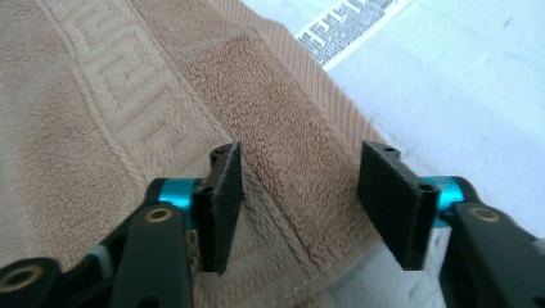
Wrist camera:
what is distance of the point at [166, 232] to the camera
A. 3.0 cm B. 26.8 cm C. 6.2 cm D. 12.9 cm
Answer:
C.
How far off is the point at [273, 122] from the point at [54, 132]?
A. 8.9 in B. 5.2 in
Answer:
B.
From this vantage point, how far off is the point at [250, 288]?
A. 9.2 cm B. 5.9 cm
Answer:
A.
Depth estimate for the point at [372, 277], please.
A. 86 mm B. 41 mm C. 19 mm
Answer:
A.
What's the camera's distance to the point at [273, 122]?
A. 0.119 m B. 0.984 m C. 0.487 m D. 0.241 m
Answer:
A.
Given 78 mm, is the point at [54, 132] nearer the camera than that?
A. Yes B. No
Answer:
B.
